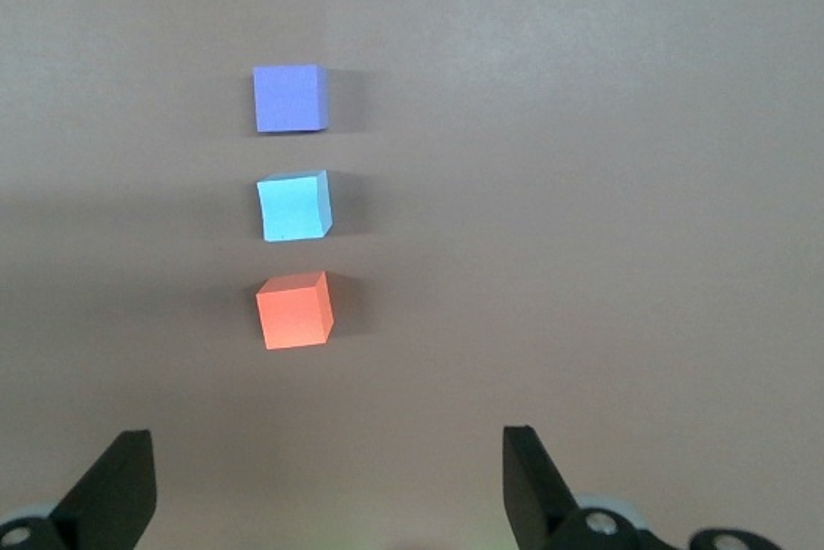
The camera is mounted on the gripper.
in-plane offset from the gripper axis to the blue block at (291, 92) ... left by 56 mm and up by 133 mm
jaw tips to the orange block at (294, 302) forward along the gripper's axis ... 425 mm
sideways move to the orange block at (294, 302) ... left by 59 mm
the blue block at (291, 92) forward offset from the jaw tips along the approach axis ... 403 mm
